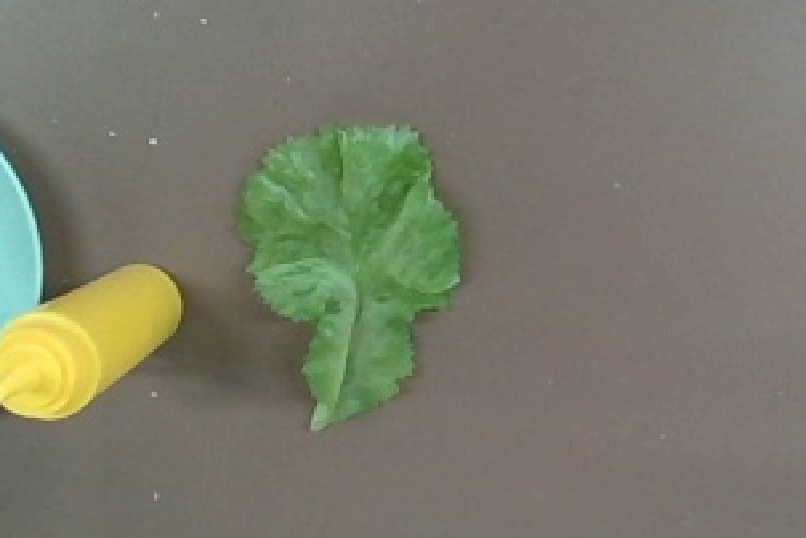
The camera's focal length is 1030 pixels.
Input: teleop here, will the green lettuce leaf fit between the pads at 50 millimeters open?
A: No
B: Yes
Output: A
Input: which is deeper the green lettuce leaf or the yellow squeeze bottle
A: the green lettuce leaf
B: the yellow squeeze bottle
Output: A
